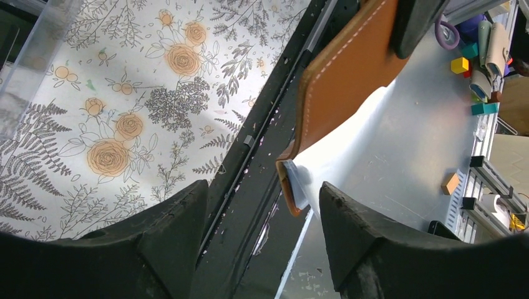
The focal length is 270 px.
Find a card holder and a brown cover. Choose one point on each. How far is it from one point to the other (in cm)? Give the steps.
Card holder: at (496, 59), depth ≈ 61.3 cm
Brown cover: at (357, 65), depth ≈ 9.3 cm
Offset across the image ≈ 53.5 cm
Depth offset = 61.3 - 9.3 = 52.0 cm
Distance = sqrt(offset across the image^2 + depth offset^2) = sqrt(53.5^2 + 52.0^2) = 74.6 cm
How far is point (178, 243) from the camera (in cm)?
10.0
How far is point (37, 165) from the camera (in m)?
0.259
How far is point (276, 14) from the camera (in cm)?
41.1
